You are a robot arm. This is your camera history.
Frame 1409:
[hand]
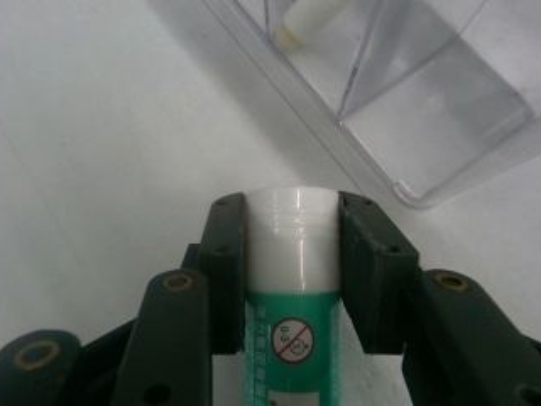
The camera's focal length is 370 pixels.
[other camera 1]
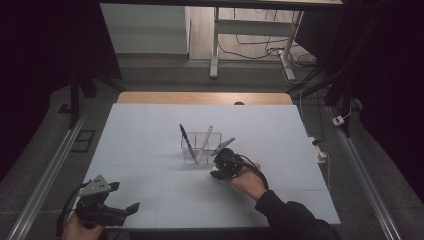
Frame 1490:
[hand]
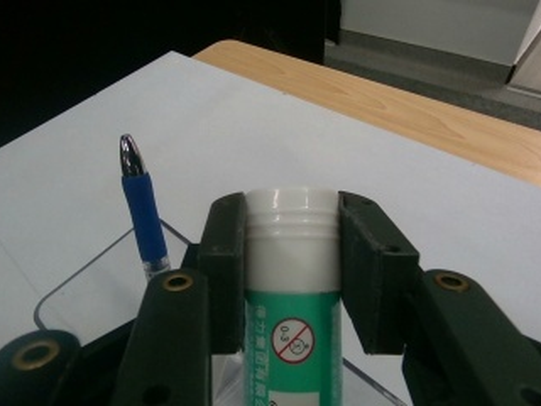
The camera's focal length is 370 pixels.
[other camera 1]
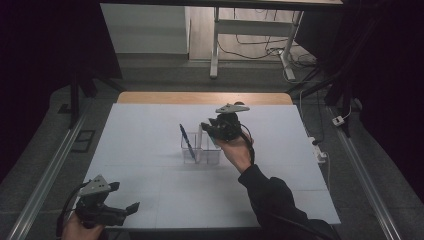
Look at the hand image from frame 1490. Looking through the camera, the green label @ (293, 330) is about 7.8 cm away.
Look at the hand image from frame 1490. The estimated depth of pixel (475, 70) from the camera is 148.6 cm.
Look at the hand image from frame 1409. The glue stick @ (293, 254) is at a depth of 8.1 cm.
